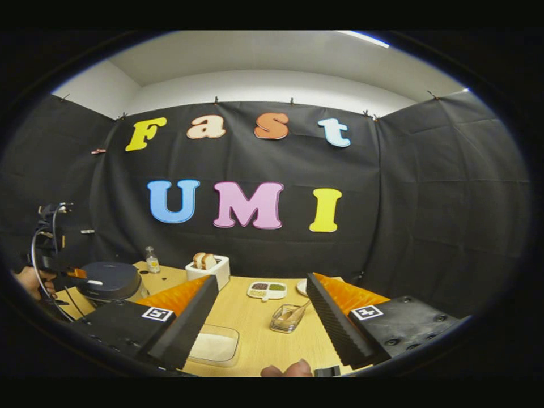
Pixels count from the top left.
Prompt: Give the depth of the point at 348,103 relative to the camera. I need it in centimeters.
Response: It's roughly 86.4 cm from the lens.

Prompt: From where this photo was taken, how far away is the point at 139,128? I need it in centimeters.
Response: It's about 71.0 cm away.

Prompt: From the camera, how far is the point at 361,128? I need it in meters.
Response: 0.850 m or so.

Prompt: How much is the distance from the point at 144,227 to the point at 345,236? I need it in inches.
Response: Roughly 45.7 in in a straight line.

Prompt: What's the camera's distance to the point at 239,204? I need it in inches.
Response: Approximately 32.7 in.

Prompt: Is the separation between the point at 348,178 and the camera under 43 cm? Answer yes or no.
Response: No

